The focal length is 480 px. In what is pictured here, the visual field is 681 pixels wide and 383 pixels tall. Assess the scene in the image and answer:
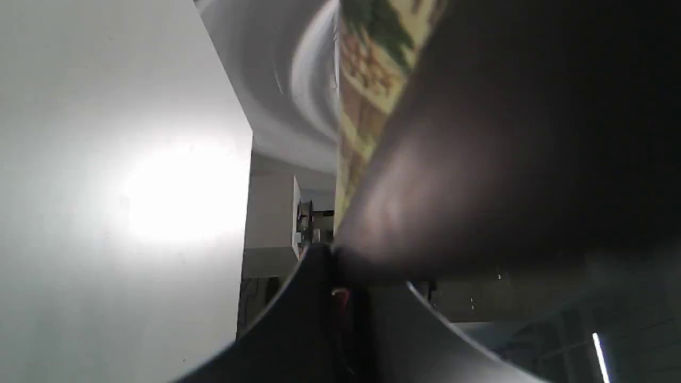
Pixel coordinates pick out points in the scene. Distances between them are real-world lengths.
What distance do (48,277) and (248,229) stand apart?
81.75 inches

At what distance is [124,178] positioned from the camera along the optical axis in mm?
405

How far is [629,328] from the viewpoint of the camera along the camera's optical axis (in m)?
3.777

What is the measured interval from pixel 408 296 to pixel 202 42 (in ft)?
1.939

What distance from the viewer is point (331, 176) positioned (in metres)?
2.631

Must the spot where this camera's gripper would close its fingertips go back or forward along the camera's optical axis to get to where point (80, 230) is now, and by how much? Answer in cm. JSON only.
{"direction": "forward", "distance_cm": 21.8}

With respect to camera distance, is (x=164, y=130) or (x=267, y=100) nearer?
(x=164, y=130)

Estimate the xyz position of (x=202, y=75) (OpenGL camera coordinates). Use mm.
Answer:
(-169, 112, -616)

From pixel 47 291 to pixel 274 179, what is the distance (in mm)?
2176

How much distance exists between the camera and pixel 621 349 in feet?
12.525

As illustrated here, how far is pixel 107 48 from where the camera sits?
38.4cm

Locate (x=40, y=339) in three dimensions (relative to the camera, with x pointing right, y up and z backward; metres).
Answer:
(-0.178, -0.107, -0.292)

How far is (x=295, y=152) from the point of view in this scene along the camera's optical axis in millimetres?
2388

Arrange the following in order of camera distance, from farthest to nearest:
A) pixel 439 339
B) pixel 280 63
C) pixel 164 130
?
pixel 280 63
pixel 164 130
pixel 439 339

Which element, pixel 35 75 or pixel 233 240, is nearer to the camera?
pixel 35 75

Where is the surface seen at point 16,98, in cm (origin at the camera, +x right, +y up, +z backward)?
(-18.3, 3.7, -27.7)

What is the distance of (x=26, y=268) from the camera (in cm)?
28.3

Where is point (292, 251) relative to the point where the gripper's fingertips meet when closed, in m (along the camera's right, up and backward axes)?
(-0.215, -0.413, -2.276)

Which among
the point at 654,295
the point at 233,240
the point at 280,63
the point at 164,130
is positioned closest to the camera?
the point at 164,130

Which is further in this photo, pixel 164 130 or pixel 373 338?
pixel 164 130

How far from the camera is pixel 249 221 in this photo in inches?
92.87

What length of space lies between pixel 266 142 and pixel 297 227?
0.504 meters

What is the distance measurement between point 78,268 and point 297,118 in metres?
1.871

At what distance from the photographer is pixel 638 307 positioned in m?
3.729

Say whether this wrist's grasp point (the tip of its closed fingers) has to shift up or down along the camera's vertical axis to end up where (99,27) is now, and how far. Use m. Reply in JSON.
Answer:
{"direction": "up", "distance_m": 0.134}

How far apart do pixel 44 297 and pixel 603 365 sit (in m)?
4.608

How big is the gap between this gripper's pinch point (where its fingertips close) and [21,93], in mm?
254
